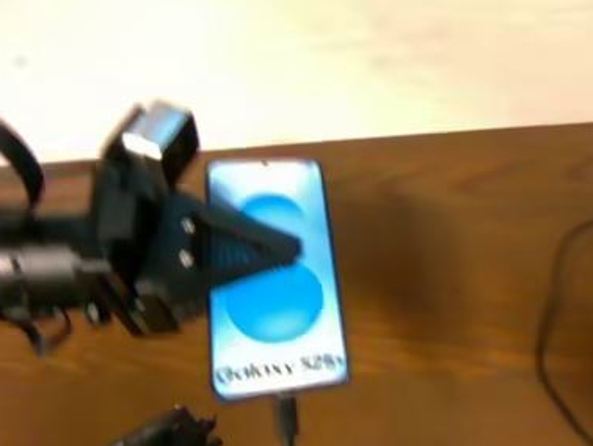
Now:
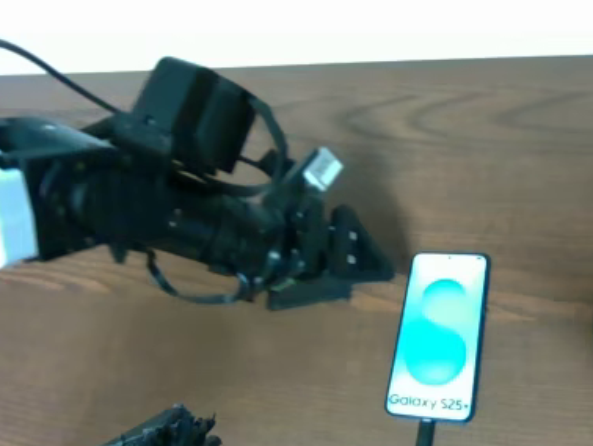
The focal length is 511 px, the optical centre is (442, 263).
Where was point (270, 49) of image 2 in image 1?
[245, 134]
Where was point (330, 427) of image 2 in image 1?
out of view
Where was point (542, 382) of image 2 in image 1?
[507, 432]
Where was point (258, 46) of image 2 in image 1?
[233, 131]
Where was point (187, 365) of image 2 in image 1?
hidden
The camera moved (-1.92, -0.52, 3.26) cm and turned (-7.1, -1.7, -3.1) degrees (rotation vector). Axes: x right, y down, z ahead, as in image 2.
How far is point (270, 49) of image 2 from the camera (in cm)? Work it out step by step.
Match in image 1: (245, 134)
Lens distortion: small
Without the rotation = (245, 134) rotated by (7.1, 1.7, 3.1) degrees = (264, 55)
Disparity in x = 264 - 270 = -6 px, too small to triangulate
Estimated depth ~ 64.7 cm
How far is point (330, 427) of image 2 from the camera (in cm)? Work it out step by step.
Match in image 1: out of view, so can't triangulate
Estimated depth ~ 44.2 cm
